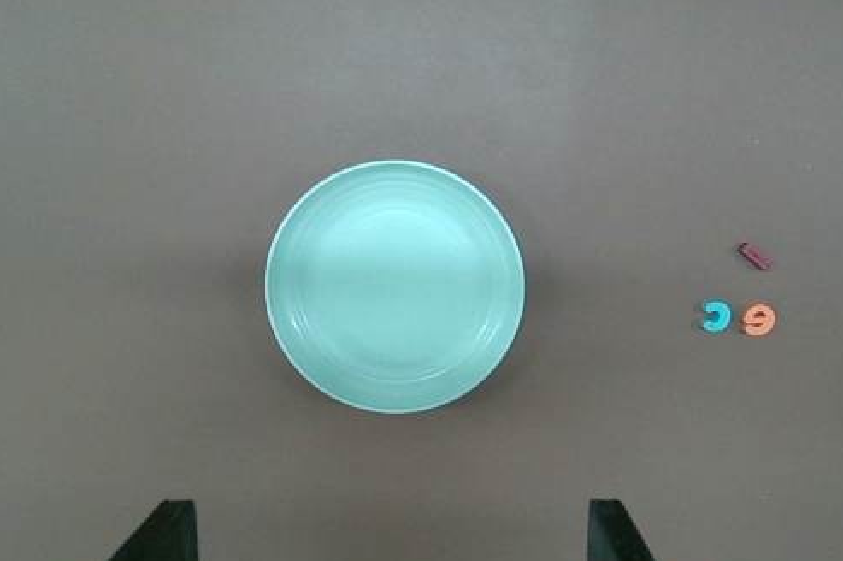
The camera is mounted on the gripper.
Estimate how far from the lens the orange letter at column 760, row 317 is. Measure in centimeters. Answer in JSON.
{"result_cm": 53.6}
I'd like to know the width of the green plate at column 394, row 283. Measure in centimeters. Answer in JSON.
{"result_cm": 19.8}
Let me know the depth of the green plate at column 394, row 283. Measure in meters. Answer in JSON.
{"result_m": 0.527}
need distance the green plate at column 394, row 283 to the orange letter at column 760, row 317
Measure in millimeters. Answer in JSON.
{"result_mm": 298}
